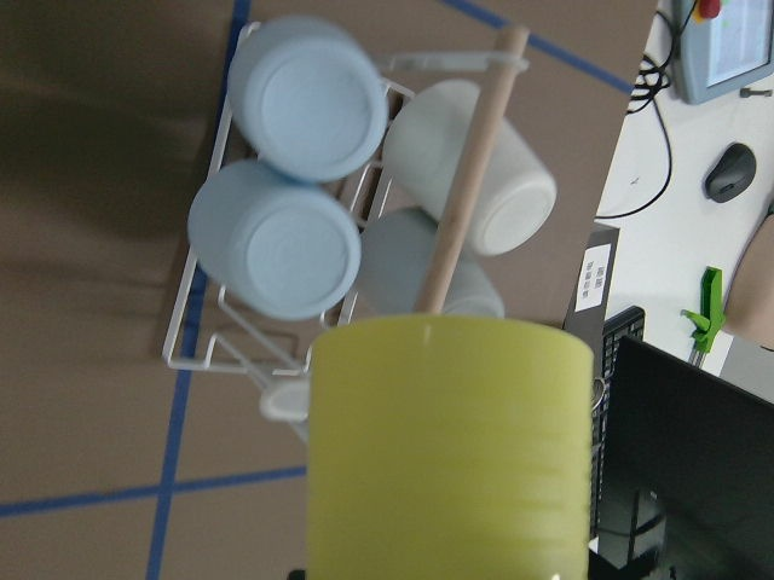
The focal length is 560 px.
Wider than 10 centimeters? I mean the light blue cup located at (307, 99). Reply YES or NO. NO
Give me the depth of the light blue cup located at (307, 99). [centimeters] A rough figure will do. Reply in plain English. Looking through the camera, the light blue cup located at (307, 99) is about 22 centimeters away.
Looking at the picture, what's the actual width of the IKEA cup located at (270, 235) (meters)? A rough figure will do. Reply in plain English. A grasp on the IKEA cup located at (270, 235) requires a jaw opening of about 0.06 meters.
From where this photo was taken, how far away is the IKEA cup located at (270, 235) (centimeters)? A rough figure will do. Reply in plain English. From the lens, the IKEA cup located at (270, 235) is about 23 centimeters away.
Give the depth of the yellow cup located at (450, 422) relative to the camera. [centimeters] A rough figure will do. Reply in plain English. In camera coordinates, the yellow cup located at (450, 422) has a depth of 11 centimeters.
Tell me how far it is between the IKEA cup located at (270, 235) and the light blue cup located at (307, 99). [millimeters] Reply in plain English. A straight line from the IKEA cup located at (270, 235) to the light blue cup located at (307, 99) would be 55 millimeters long.
